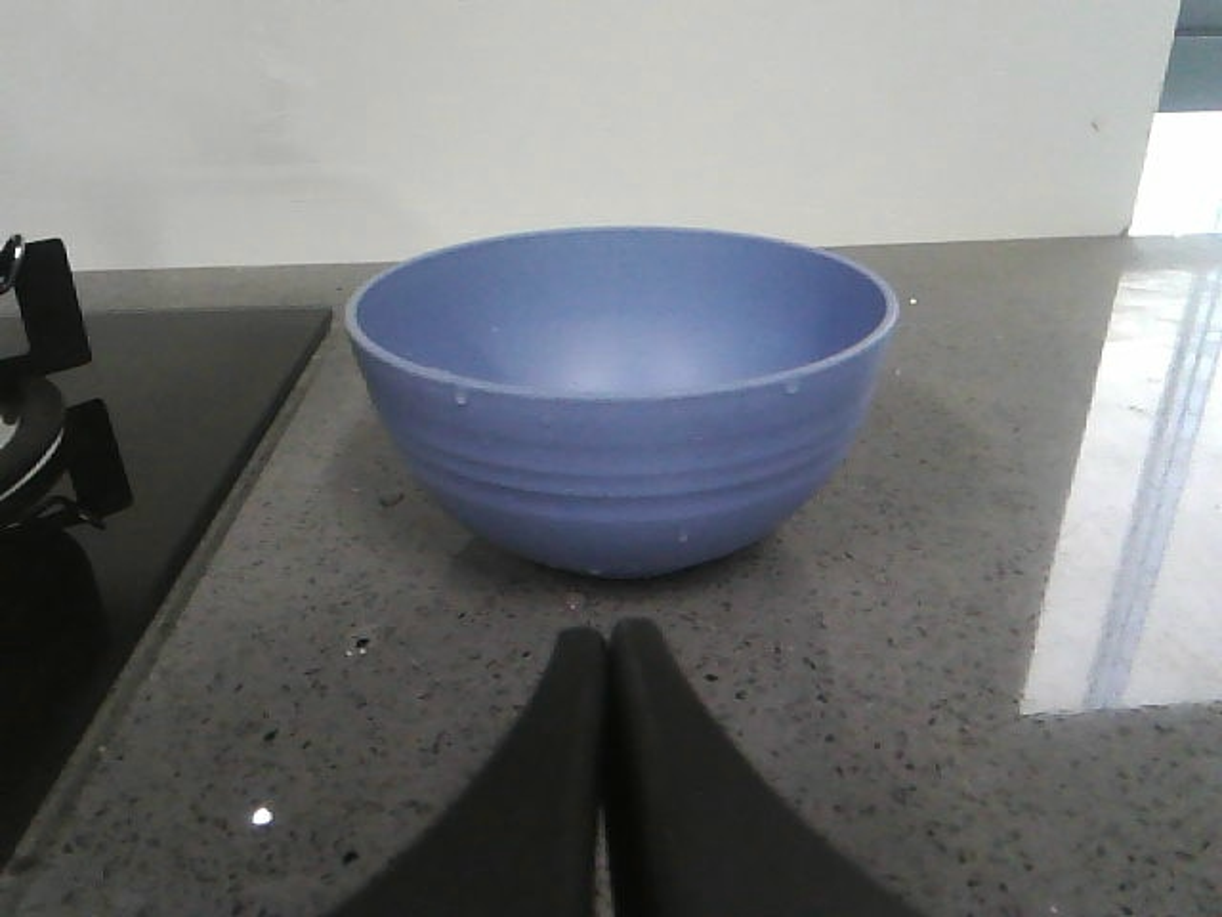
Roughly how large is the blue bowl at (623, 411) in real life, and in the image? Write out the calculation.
True size ≈ 12.2 cm
Opposite edges: (373, 403), (867, 403)
Size in pixels = 867 − 373 = 494 px
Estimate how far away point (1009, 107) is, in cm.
55.5
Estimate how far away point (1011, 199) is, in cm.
58.0
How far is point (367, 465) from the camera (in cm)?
32.9
